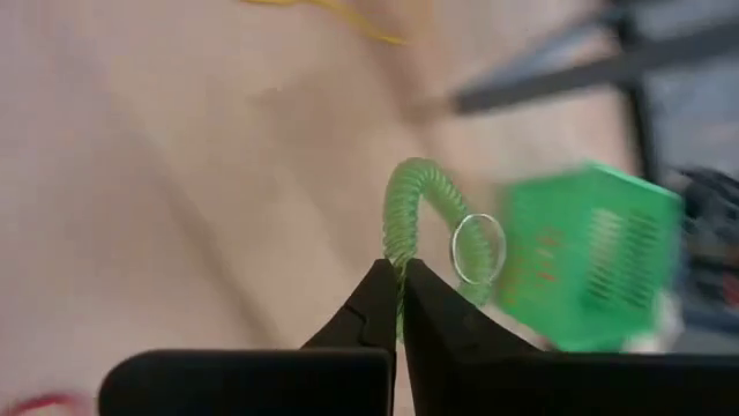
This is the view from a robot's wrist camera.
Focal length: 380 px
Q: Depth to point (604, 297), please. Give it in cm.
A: 32.2 centimeters
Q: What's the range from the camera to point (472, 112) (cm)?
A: 23.5 centimeters
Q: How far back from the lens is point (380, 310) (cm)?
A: 7.3 centimeters
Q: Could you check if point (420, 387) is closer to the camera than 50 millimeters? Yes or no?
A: no
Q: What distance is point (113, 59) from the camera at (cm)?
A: 13.3 centimeters
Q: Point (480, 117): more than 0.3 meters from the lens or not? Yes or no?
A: no
